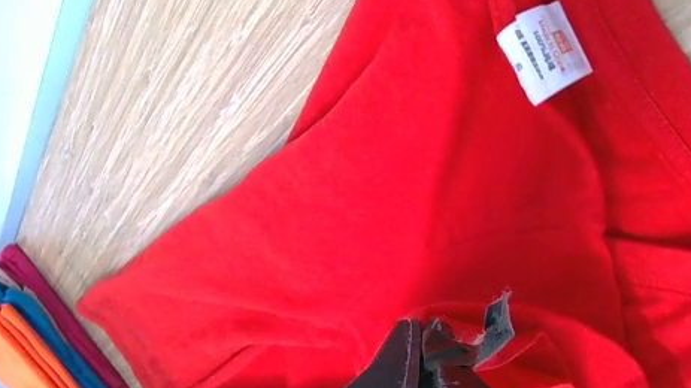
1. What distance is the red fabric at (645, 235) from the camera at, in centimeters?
21.2cm from the camera.
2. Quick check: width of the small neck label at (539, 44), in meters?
Around 0.021m, I'd say.
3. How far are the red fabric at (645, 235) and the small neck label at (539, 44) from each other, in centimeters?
About 8.0cm, straight-line.
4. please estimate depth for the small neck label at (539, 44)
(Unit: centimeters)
The depth is 17.7cm.
